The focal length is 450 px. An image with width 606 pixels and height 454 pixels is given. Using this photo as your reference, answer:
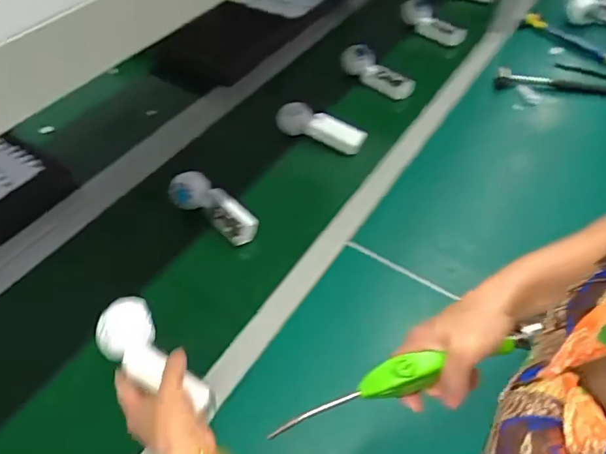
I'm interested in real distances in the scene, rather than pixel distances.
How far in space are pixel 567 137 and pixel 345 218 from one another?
607 mm

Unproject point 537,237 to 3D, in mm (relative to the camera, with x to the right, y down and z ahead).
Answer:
(538, 23, 1092)

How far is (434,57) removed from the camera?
1.153 meters

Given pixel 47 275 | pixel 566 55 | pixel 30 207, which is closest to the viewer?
pixel 47 275

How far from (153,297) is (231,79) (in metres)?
0.647

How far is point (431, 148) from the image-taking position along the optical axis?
94.5 centimetres

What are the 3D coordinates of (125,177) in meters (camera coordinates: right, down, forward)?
(-0.357, -0.099, 0.890)

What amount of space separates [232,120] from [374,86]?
13.51 inches

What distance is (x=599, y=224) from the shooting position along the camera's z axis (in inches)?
16.16

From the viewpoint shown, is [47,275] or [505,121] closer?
[47,275]

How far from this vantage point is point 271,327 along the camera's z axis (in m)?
0.669

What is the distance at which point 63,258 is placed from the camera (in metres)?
0.693

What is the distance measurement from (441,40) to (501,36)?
0.490ft

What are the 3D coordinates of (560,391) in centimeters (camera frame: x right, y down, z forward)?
(13.2, 8.5, 24.5)

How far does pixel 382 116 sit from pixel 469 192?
253mm

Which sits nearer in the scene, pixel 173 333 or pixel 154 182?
pixel 173 333

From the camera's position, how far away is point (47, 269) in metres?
0.683

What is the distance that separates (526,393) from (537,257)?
0.567ft

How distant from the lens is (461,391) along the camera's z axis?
0.367 metres

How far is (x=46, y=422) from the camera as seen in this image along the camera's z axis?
0.506m

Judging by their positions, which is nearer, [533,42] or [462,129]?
[462,129]

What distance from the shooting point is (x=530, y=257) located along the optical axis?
40.1 centimetres

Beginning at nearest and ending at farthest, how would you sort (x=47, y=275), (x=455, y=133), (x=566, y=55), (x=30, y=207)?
(x=47, y=275), (x=30, y=207), (x=455, y=133), (x=566, y=55)
